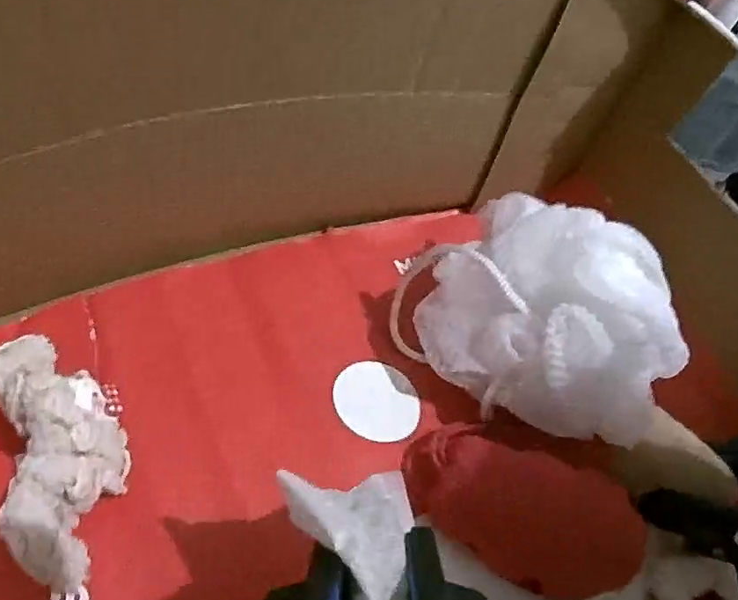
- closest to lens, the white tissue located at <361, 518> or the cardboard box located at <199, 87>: white tissue
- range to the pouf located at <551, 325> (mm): 160
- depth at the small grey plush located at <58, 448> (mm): 117
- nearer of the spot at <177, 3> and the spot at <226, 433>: spot at <177, 3>
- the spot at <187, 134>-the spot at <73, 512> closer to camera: spot at <73, 512>
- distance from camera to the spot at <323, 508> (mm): 110
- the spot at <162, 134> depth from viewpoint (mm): 149
